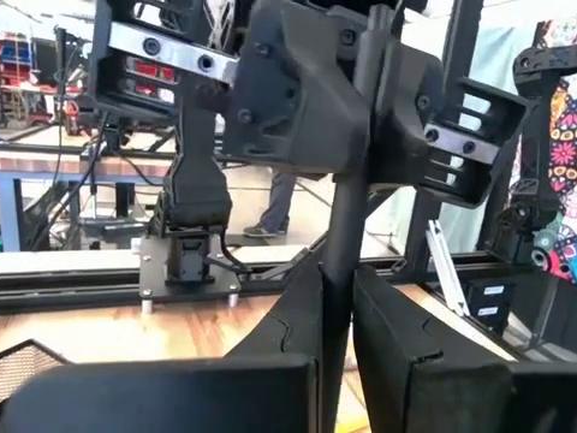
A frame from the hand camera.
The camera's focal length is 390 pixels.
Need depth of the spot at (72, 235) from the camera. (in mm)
around 2272 mm
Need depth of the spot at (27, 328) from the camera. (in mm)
around 426 mm
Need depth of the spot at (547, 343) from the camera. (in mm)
around 1980 mm
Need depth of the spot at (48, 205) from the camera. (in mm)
around 1919 mm
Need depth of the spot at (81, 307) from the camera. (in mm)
around 469 mm
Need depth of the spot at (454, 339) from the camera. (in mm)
around 65 mm
